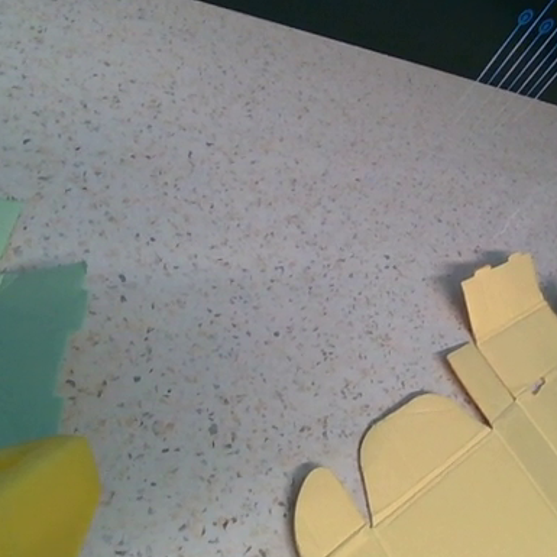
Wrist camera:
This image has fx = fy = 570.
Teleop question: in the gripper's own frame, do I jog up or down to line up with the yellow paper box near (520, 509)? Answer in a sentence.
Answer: In the gripper's frame, the vertical direction toward the yellow paper box near (520, 509) is down.
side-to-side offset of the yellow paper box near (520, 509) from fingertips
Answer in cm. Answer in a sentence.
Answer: The lateral shift required before the jaws line up with the yellow paper box near (520, 509) is 8.0cm to the right.
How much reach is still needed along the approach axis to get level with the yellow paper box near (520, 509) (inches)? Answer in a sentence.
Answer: Projected onto the approach axis, the distance from the fingertips to the yellow paper box near (520, 509) comes to 5.7in.
